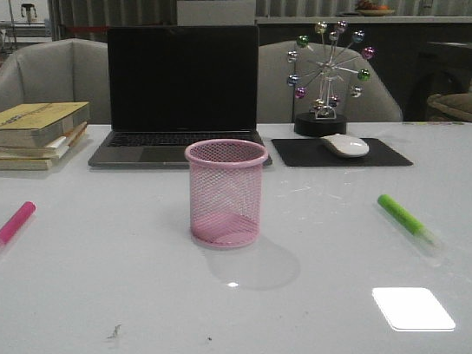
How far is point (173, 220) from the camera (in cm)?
53.4
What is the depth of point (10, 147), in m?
0.692
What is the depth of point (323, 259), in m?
0.446
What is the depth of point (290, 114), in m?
1.136
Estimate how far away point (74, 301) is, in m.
0.385
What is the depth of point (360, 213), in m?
0.549
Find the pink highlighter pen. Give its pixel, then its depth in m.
(10, 230), 0.481 m
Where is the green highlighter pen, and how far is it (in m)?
(387, 203), 0.535 m
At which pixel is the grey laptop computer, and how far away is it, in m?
(173, 88), 0.869 m
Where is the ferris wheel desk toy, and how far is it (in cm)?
(322, 121), 86.8 cm
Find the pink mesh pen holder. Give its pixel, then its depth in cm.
(226, 174), 42.7 cm
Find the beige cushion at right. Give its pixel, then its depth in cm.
(442, 108), 164.3 cm
